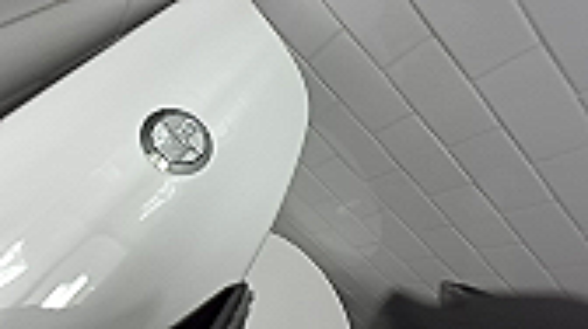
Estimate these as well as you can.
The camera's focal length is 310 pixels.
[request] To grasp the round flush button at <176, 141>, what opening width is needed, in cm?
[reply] 5.6 centimetres
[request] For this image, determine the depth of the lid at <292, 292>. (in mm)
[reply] 708 millimetres
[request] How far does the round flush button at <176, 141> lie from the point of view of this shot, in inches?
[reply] 10.1 inches
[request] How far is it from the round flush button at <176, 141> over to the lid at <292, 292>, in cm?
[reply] 54.8 centimetres
